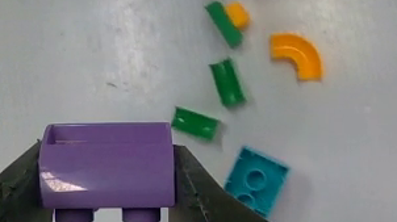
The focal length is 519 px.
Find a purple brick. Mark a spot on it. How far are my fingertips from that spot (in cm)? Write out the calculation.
Where the fingertips would meet: pixel (110, 154), depth ≈ 14.9 cm
Purple brick: pixel (107, 168), depth ≈ 11.8 cm
Forward = object depth - fingertip depth = 11.8 - 14.9 = -3.1 cm
Right of the fingertips ≈ 0.0 cm
Down from the fingertips ≈ -0.1 cm
Straight-line distance = √(forward² + right² + down²) = √((-3.1)² + 0.0² + (-0.1)²) = 3.1 cm
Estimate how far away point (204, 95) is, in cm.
36.7
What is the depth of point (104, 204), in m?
0.117
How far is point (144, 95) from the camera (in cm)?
38.1
